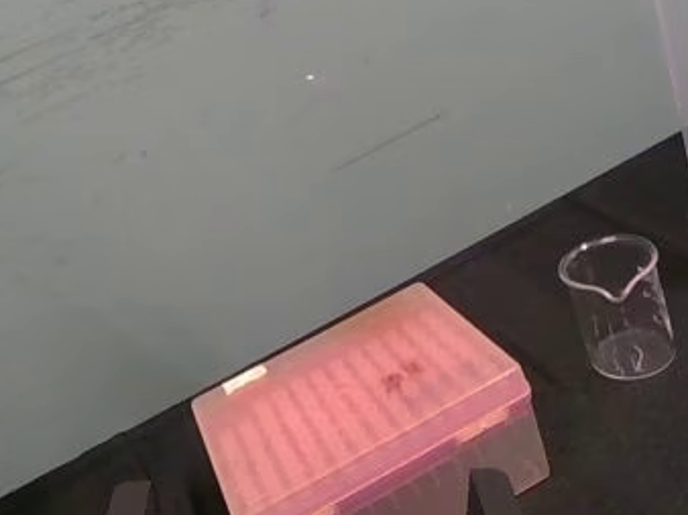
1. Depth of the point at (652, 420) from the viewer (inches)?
12.8 in
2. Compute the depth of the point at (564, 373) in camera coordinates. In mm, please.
373 mm
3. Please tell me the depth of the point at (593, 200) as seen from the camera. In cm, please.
48.3 cm
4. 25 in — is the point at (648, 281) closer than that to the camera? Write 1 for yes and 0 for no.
1
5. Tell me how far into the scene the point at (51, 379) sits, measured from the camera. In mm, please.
674 mm
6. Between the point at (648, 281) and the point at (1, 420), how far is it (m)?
0.550 m
